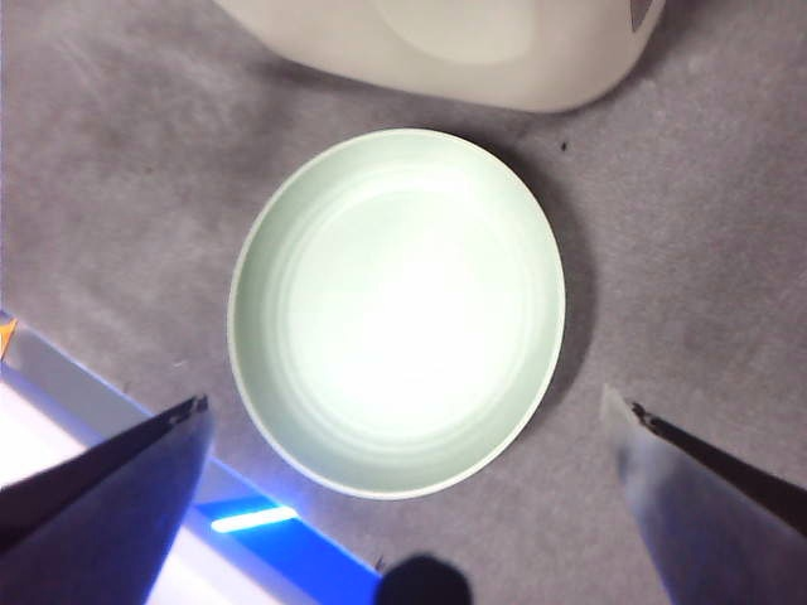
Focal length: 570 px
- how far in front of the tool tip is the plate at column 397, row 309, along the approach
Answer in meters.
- Roughly 0.19 m.
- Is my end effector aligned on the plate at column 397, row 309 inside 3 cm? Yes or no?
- No.
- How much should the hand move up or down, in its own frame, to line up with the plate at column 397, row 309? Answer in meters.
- Down by 0.05 m.
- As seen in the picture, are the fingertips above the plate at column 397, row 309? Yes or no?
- No.
